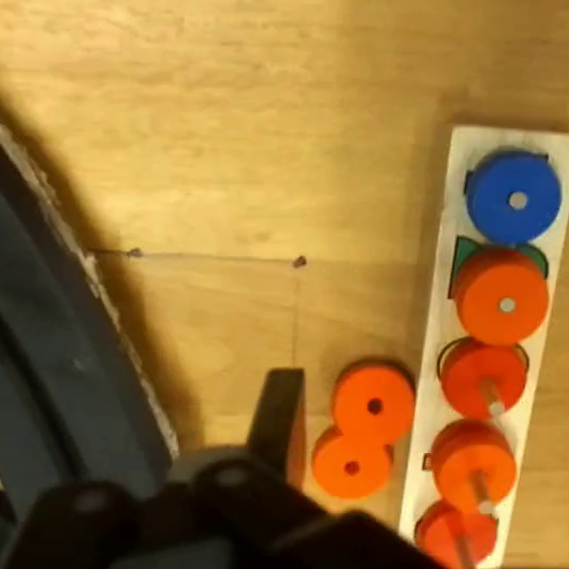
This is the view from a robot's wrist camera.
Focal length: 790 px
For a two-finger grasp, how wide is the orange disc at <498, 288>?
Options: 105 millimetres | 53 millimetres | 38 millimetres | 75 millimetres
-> 38 millimetres
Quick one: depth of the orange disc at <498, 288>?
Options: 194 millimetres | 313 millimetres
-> 313 millimetres
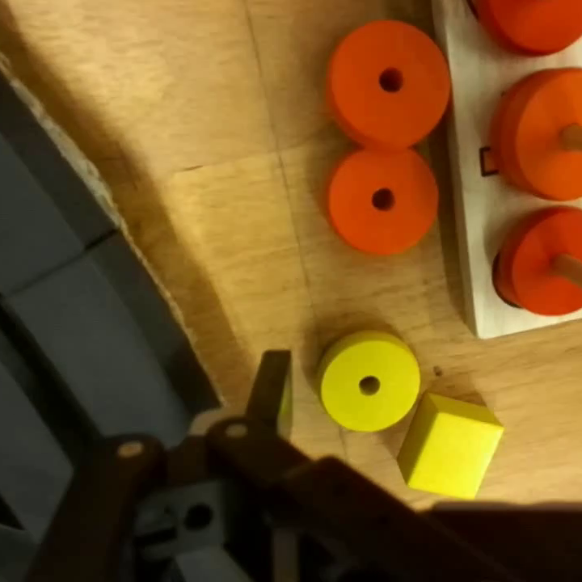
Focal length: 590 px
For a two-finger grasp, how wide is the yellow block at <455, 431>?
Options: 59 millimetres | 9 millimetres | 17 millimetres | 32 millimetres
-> 32 millimetres
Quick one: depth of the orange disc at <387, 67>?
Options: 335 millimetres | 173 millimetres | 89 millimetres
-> 173 millimetres
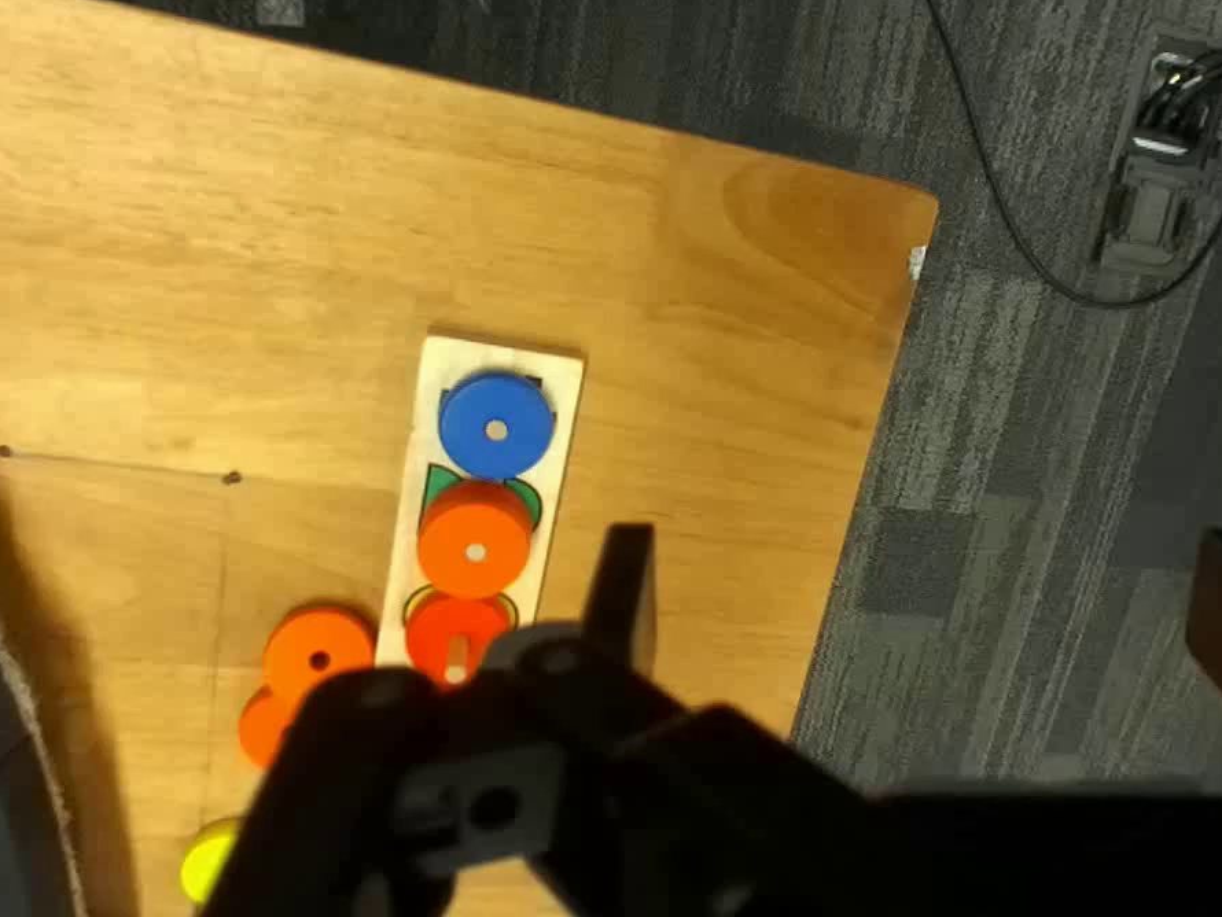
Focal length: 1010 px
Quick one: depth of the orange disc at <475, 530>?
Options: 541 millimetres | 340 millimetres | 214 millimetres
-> 340 millimetres
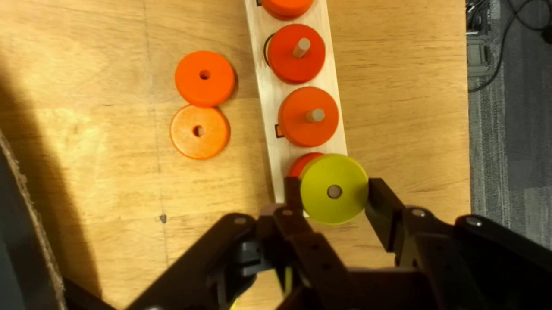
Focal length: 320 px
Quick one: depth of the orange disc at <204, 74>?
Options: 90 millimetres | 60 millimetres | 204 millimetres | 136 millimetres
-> 204 millimetres
